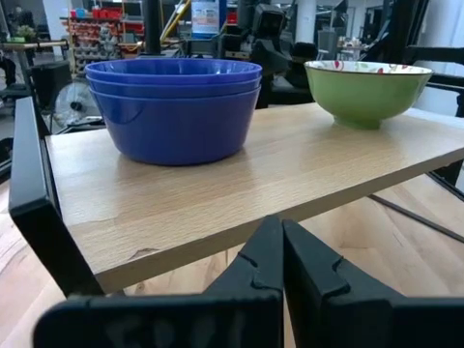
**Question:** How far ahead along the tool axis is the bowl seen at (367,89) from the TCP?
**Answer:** 17.7cm

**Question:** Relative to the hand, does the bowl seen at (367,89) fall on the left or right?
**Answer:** Right

